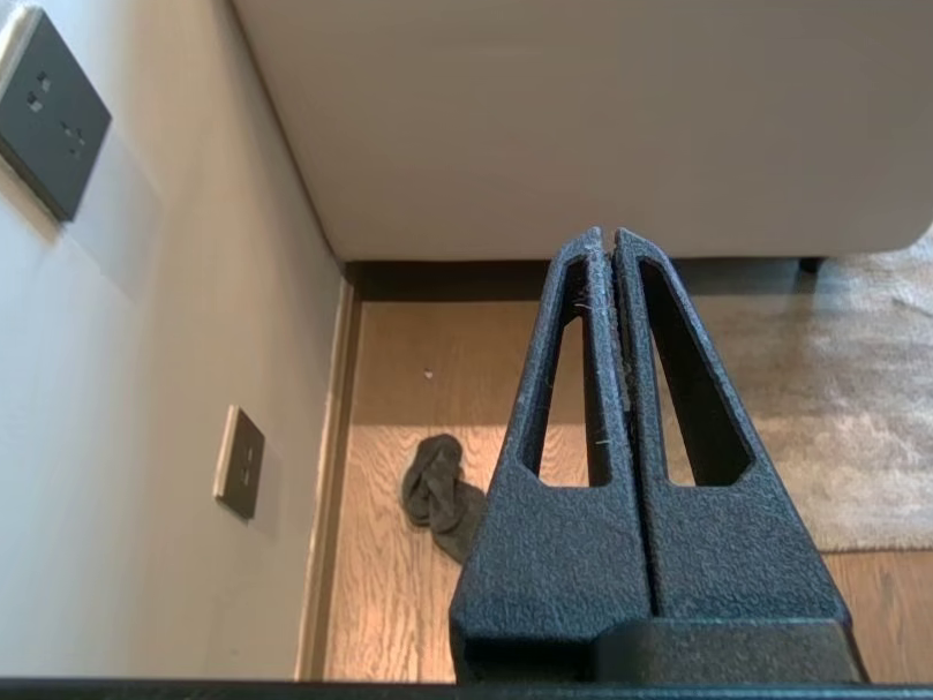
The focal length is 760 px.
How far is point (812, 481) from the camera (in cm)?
107.6
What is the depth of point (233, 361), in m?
0.693
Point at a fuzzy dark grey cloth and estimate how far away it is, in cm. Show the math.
Position in the image: (443, 502)
Endpoints: (408, 517), (472, 485)
Span in the image = √((472 − 408)² + (517 − 485)²) = 72 px
Actual span ≈ 9.8 cm
Depth = focal length × actual span ÷ span in the image = 760 × 9.8 ÷ 72 = 103.4 cm
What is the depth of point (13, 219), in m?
0.382
